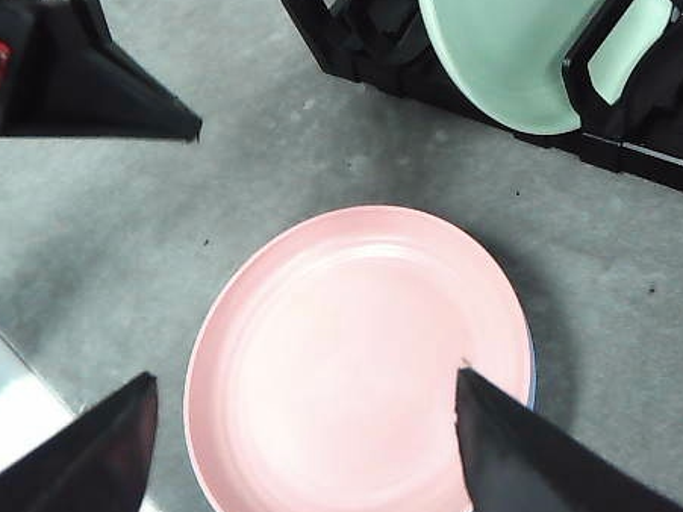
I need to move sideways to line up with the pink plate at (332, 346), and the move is 0.017 m right.
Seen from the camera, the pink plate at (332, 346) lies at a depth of 0.411 m.
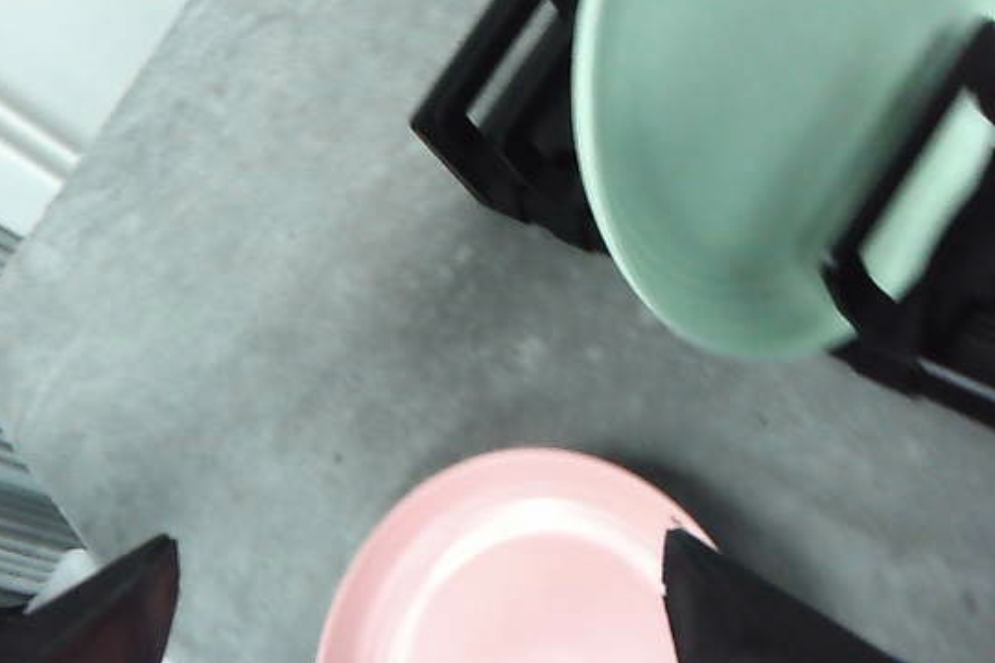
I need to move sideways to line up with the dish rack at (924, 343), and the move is 0.185 m right.
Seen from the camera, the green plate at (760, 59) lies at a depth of 0.288 m.
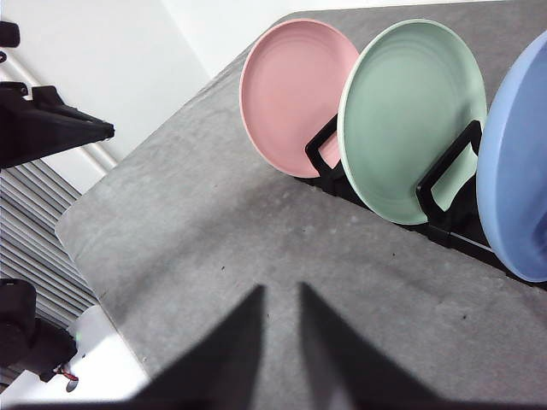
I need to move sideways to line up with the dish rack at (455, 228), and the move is 0.177 m right.
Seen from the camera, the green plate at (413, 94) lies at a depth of 0.398 m.
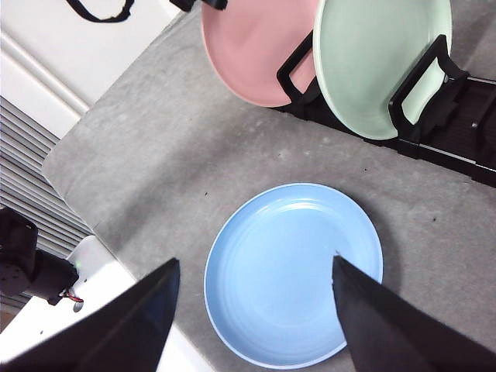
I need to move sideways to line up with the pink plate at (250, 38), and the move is 0.005 m left.
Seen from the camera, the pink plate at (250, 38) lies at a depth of 0.480 m.
